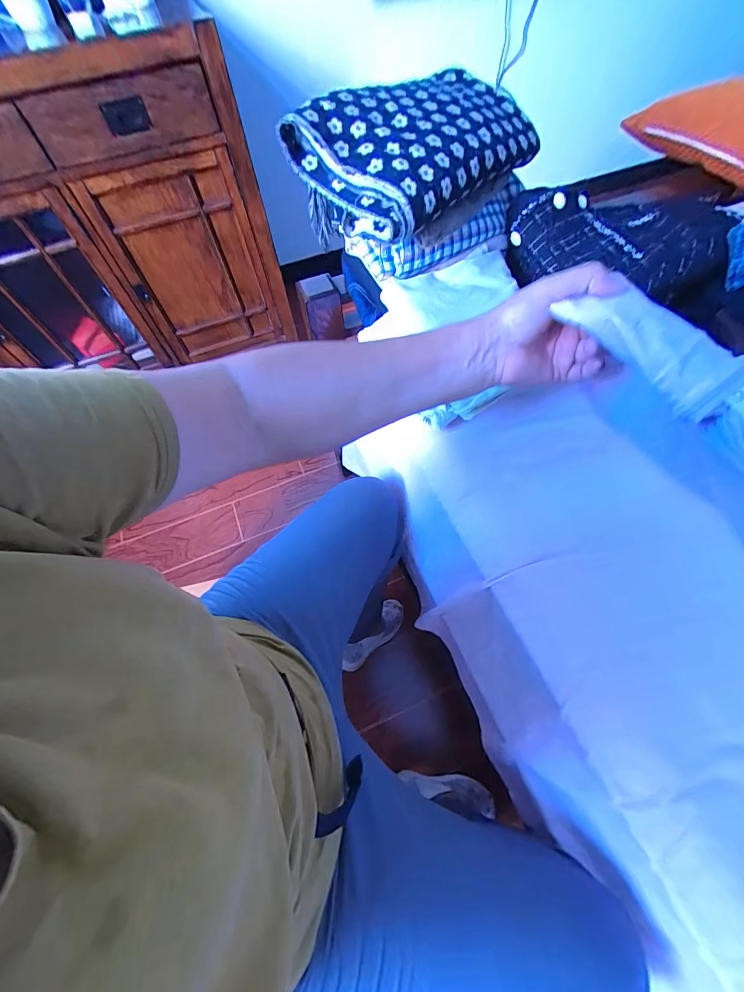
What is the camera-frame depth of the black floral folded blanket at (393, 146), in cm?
49.5
